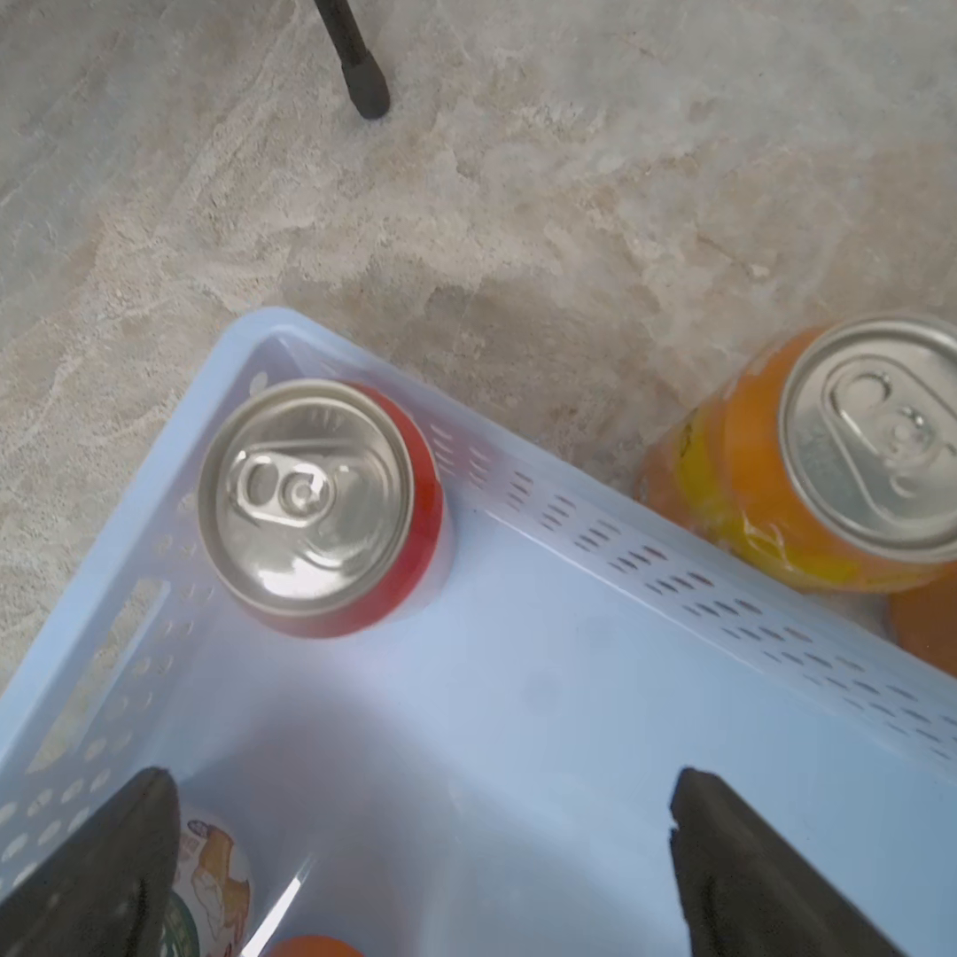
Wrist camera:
[request] Was the camera aimed too far left to have the red aluminium can @ (x=327, y=533) centred? Return JSON.
[reply] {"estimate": "no"}
[request] If the red aluminium can @ (x=327, y=533) were nudged slightly to the left from the camera's view, would the red aluminium can @ (x=327, y=533) and the orange aluminium can @ (x=852, y=467) end up further apart or closer together? Return JSON.
[reply] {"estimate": "further apart"}
